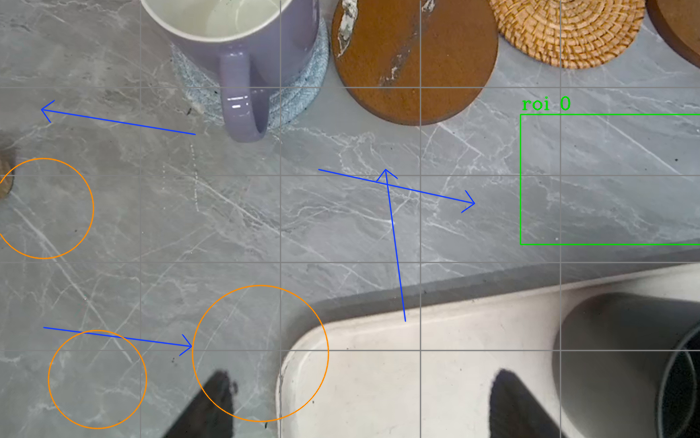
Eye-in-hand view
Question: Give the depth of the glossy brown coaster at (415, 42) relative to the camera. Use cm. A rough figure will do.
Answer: 28

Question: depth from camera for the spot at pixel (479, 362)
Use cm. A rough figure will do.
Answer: 27

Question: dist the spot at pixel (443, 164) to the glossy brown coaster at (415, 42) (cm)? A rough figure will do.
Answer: 8

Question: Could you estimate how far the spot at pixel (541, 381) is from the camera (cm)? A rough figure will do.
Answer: 27

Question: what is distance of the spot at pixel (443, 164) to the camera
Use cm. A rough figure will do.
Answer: 28

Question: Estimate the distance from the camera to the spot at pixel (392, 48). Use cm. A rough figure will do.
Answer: 28

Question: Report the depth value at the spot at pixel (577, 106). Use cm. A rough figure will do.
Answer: 28

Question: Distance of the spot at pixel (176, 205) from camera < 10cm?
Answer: Nope

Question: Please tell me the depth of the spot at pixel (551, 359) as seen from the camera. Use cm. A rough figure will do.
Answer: 27

